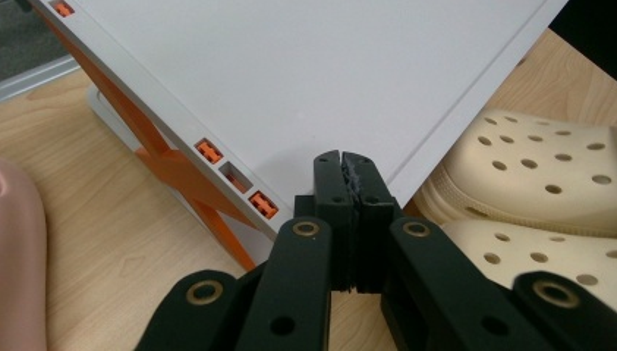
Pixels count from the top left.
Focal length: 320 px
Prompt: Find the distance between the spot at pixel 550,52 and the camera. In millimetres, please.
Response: 443 millimetres.

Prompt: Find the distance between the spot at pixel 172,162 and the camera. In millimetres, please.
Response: 166 millimetres.

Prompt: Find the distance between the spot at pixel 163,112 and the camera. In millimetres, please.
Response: 110 millimetres.

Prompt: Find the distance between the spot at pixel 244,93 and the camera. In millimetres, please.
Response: 121 millimetres.

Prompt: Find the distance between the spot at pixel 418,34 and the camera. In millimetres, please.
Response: 150 millimetres.

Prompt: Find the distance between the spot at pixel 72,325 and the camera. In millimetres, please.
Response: 224 millimetres.

